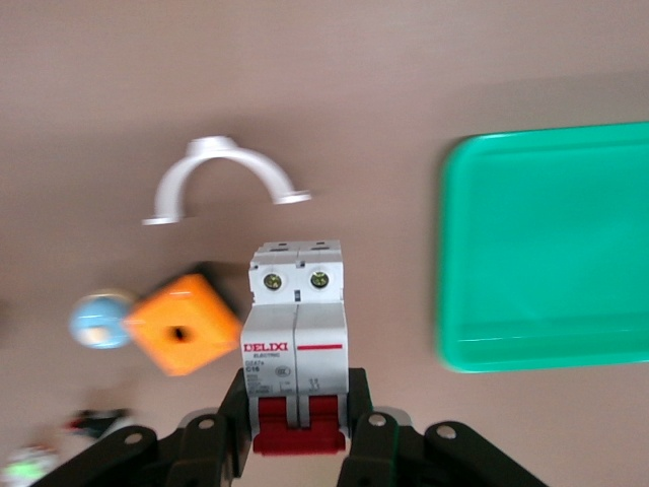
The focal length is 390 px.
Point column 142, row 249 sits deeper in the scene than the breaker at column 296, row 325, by 27.1 cm.
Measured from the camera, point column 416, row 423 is 50.9 cm away.
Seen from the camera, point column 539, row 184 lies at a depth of 38.7 cm.
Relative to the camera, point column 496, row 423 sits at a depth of 51.0 cm.
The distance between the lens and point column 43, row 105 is 35.6 cm.
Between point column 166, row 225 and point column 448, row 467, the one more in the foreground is point column 448, row 467.
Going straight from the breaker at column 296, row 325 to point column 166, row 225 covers 30.7 cm.
